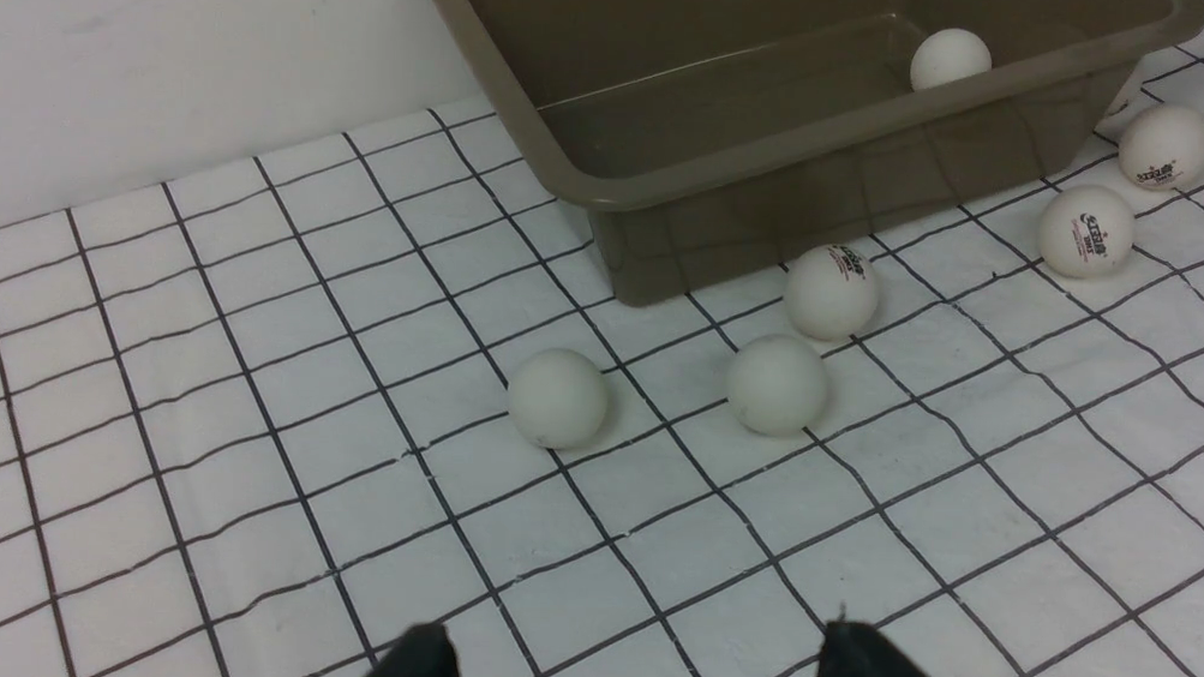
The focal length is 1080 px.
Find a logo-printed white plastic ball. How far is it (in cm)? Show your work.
Position in the image: (1164, 143)
Opposite edges: (1166, 105), (1166, 189)
Apparent size = 189 - 105 = 84 px
Physical size ≈ 3.9 cm
Distance = focal length · physical size / apparent size = 1080 · 3.9 / 84 = 50.1 cm
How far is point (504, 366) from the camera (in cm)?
47.2
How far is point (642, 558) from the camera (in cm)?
40.5
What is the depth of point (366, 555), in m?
0.412
